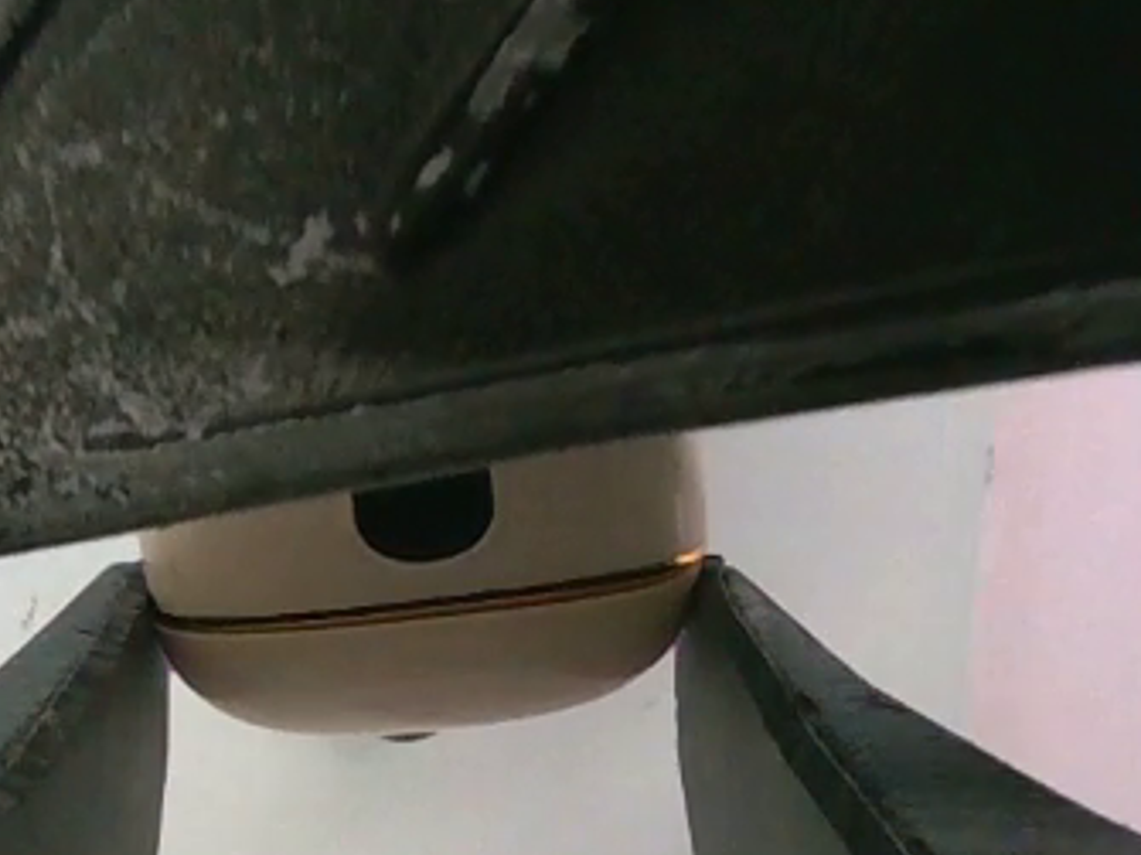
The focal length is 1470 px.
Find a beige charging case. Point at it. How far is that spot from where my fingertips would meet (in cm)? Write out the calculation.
Where the fingertips would meet: pixel (429, 591), depth: about 14.9 cm
Beige charging case: pixel (458, 601), depth: about 12.8 cm
Forward = object depth - fingertip depth = 12.8 - 14.9 = -2.1 cm
Right of the fingertips: about 0.3 cm
Down from the fingertips: about -0.2 cm
Total distance = sqrt(forward^2 + right^2 + down^2) = sqrt((-2.1)^2 + 0.3^2 + (-0.2)^2) = 2.1 cm
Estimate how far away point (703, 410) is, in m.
0.067
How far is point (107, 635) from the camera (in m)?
0.119
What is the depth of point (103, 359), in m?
0.069
